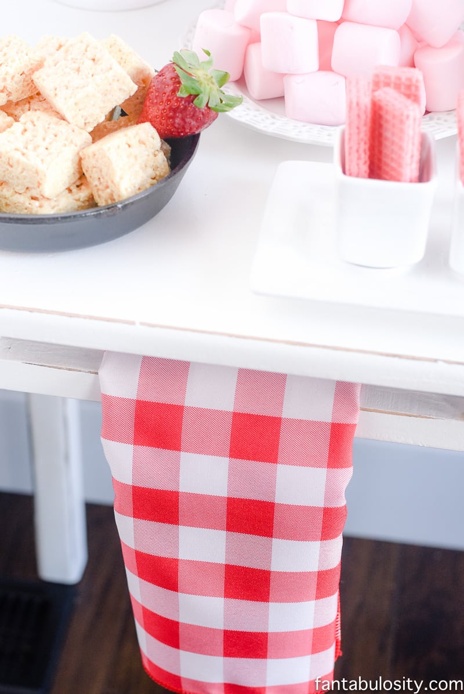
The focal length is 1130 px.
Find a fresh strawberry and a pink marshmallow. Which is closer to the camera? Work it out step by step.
Fresh strawberry: at (186, 95), depth ≈ 66.5 cm
Pink marshmallow: at (221, 40), depth ≈ 79.0 cm
Comparison: 66.5 < 79.0
Answer: fresh strawberry
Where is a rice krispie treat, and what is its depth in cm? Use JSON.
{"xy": [83, 81], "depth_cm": 66.8}
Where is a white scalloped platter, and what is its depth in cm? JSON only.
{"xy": [297, 129], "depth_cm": 75.7}
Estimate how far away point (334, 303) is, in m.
0.618
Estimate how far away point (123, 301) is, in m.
0.643
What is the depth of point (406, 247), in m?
0.612
